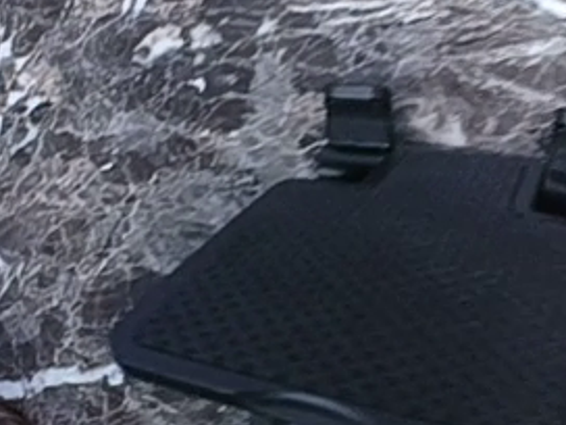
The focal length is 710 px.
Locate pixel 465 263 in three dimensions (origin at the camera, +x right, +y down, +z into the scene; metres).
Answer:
(0.030, 0.008, 0.113)

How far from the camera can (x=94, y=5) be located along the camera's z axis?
0.23m

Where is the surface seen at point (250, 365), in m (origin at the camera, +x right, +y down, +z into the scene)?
(-0.004, 0.020, 0.093)

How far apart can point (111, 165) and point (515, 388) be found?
0.481ft

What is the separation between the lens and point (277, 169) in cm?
18.4

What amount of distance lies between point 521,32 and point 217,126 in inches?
3.34

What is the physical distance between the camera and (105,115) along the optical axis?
0.690 ft

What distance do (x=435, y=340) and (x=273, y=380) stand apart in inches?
0.91

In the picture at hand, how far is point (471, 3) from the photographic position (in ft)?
0.59

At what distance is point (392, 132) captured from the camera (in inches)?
6.66

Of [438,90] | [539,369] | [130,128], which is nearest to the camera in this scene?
[539,369]

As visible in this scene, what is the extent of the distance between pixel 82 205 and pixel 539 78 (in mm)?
130

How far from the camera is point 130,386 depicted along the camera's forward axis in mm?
179

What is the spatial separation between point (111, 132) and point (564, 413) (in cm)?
16.1

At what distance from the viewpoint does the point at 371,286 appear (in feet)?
0.36

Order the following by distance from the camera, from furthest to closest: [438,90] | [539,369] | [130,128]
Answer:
[130,128]
[438,90]
[539,369]

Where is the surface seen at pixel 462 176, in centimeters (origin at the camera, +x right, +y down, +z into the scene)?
(3.9, -0.8, 15.2)

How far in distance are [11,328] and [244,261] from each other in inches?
4.42

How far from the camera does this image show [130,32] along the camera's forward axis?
218mm

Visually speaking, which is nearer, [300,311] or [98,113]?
[300,311]

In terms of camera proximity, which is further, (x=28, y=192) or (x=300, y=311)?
(x=28, y=192)

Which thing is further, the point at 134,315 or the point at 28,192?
the point at 28,192

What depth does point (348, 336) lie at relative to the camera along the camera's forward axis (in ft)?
0.32
